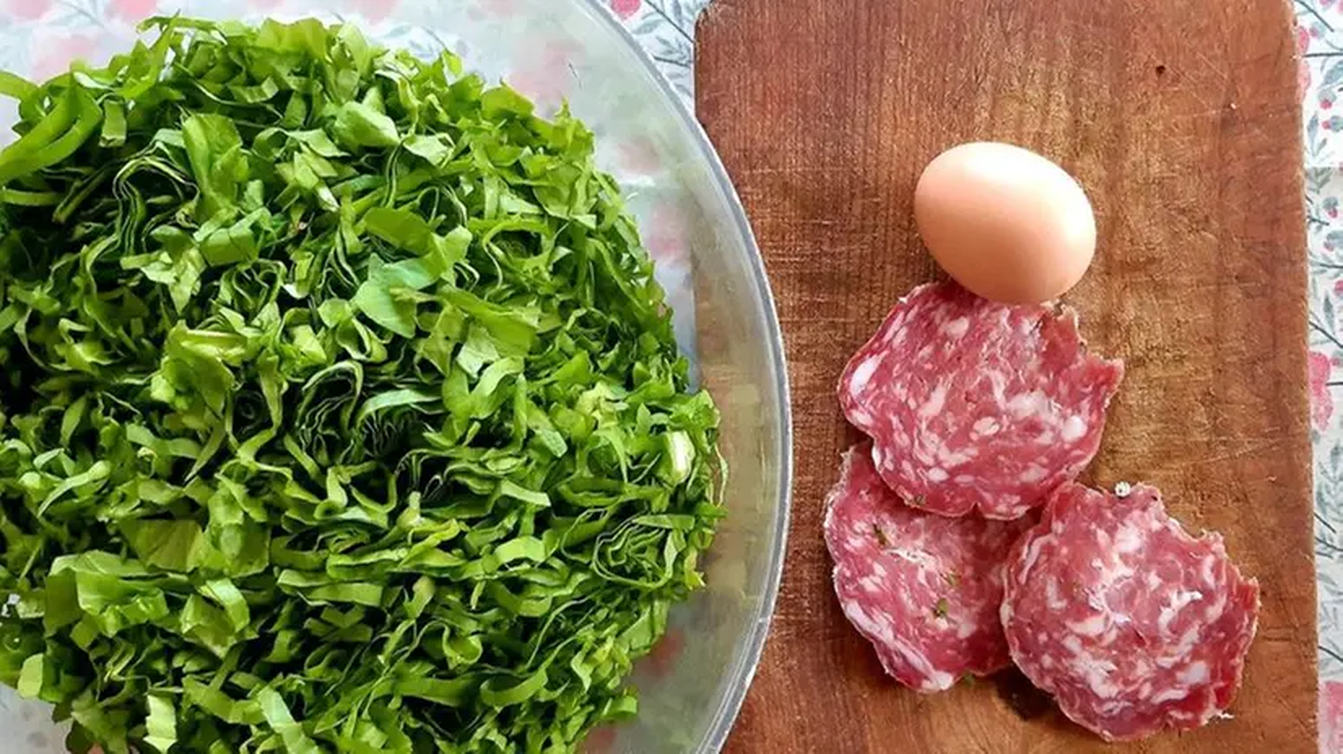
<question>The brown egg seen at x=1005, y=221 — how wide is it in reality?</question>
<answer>Around 44 mm across.</answer>
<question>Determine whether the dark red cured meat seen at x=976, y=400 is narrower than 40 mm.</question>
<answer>Nope.</answer>
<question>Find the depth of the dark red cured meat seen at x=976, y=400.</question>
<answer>Somewhere near 583 mm.</answer>
